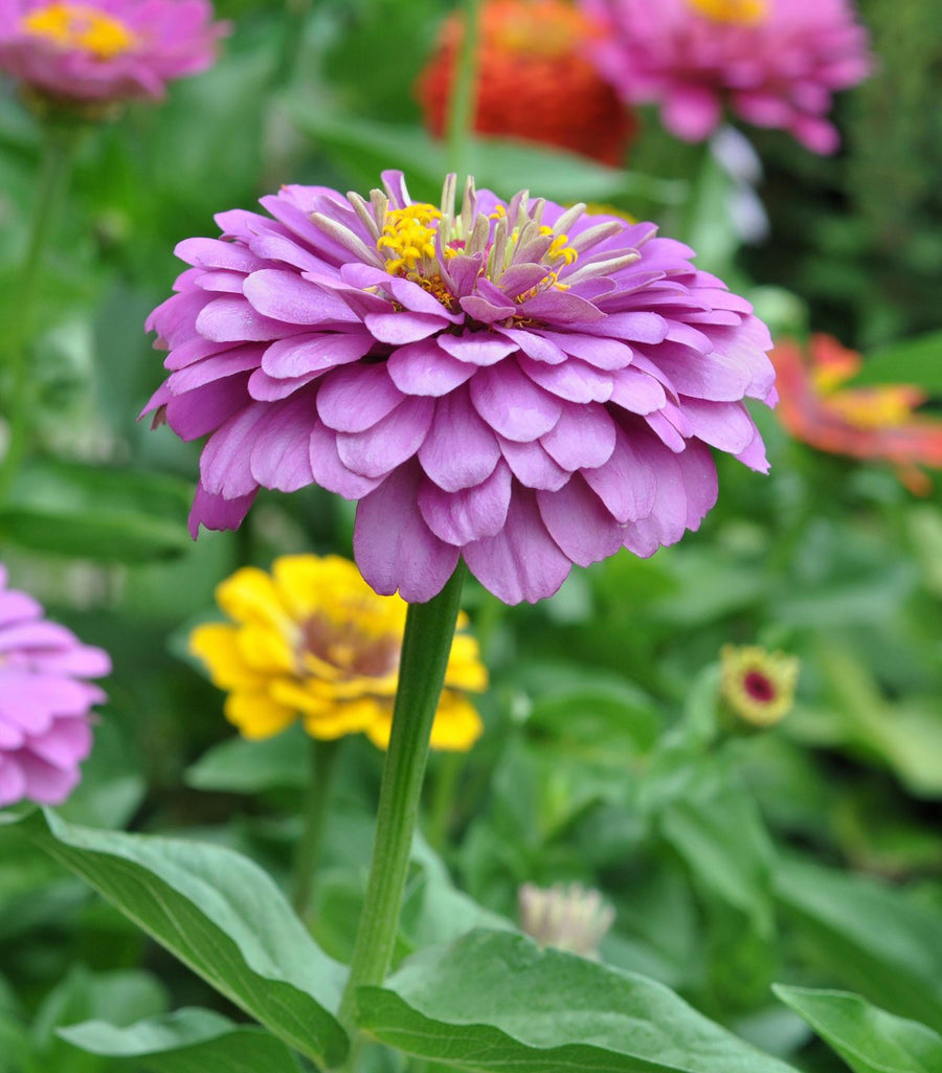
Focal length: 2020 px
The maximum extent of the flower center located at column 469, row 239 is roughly 3 cm.
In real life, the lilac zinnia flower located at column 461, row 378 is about 8 cm long.
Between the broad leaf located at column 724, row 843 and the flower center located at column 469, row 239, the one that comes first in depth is the flower center.
